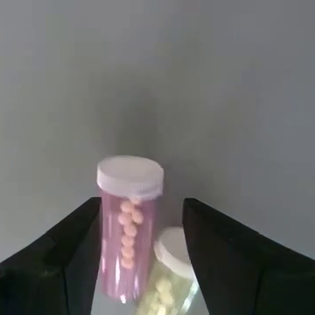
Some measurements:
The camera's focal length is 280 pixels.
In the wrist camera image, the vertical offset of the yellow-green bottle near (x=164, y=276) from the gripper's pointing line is 4cm down.
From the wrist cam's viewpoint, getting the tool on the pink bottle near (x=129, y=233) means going down.
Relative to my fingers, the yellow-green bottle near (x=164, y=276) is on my right.
